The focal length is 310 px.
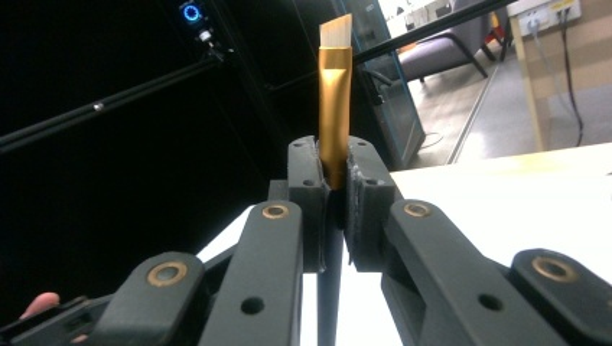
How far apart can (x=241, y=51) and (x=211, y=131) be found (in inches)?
15.49

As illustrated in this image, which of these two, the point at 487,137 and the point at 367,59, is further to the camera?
the point at 487,137

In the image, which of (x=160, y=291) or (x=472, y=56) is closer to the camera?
(x=160, y=291)

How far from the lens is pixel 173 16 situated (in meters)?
1.302

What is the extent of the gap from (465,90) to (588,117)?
4.292 ft

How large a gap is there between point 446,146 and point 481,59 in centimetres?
178.5

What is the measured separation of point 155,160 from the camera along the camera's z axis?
1.182m

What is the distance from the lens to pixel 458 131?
2.127 meters

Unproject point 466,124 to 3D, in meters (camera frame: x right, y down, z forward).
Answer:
(1.119, -0.335, 2.169)

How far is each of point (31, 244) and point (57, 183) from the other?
0.183 meters

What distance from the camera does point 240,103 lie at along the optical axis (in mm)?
1486

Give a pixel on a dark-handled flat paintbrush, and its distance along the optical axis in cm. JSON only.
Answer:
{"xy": [334, 108], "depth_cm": 9.6}

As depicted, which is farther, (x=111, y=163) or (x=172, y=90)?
(x=172, y=90)

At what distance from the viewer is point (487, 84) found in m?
2.690

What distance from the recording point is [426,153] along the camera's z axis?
204.6 centimetres

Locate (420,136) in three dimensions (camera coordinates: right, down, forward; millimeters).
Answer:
(758, -242, 2066)

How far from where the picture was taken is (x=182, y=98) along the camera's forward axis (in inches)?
50.89

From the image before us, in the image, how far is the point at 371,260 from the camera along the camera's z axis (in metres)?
0.085
